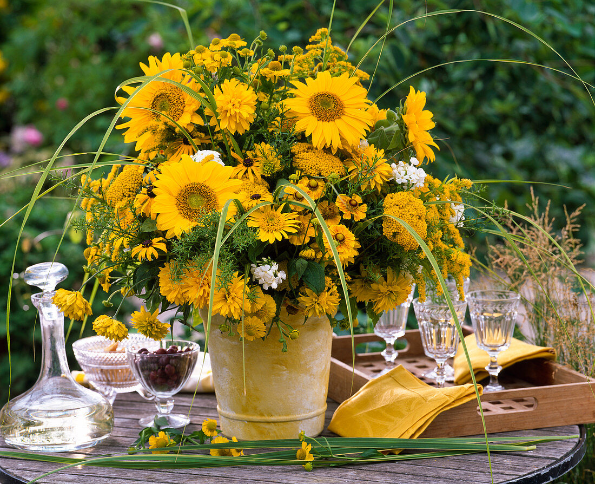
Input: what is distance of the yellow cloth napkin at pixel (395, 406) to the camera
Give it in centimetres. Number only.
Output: 138.8
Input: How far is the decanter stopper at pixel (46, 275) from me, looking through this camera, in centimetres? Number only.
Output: 138.3
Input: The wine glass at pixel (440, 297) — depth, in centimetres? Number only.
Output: 146.3
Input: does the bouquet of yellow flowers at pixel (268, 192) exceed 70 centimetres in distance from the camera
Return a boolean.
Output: true
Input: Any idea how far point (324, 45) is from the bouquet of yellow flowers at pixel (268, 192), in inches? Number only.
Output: 9.7
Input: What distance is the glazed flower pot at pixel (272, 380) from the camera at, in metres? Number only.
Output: 1.344
